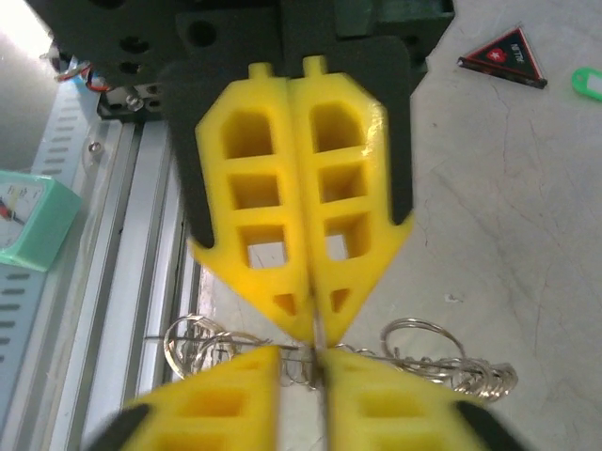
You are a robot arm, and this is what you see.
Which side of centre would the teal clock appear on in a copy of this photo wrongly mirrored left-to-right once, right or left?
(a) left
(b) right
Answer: b
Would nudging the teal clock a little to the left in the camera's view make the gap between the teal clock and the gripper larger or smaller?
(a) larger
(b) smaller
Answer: a
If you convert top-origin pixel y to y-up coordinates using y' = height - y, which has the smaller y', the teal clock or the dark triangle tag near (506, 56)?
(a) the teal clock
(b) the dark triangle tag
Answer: a
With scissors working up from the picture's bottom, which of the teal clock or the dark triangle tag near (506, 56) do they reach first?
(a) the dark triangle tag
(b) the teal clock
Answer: b
